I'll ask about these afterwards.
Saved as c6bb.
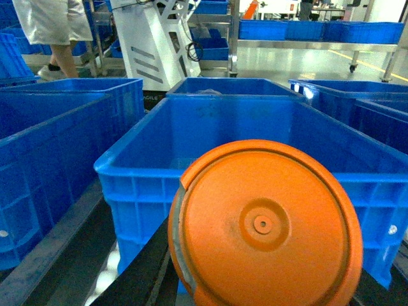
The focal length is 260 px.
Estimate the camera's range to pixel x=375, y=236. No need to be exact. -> 0.26 m
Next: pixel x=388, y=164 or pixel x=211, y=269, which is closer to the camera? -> Pixel x=211, y=269
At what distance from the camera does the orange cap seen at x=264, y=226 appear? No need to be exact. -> 0.06 m
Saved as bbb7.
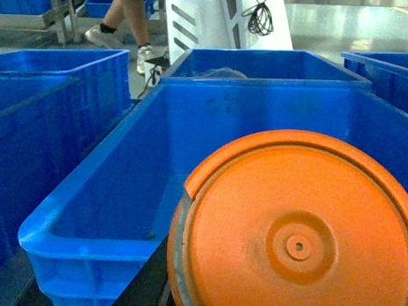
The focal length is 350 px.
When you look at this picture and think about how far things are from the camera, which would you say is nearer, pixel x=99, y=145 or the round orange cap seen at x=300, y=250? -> The round orange cap seen at x=300, y=250
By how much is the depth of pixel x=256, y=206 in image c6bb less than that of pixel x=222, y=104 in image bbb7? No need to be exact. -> 0.51 m
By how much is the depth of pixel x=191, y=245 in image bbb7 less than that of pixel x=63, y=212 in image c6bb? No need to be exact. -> 0.36 m
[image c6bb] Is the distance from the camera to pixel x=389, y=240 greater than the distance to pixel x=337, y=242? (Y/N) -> Y
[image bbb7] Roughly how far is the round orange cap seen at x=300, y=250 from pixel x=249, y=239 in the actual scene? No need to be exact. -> 0.01 m
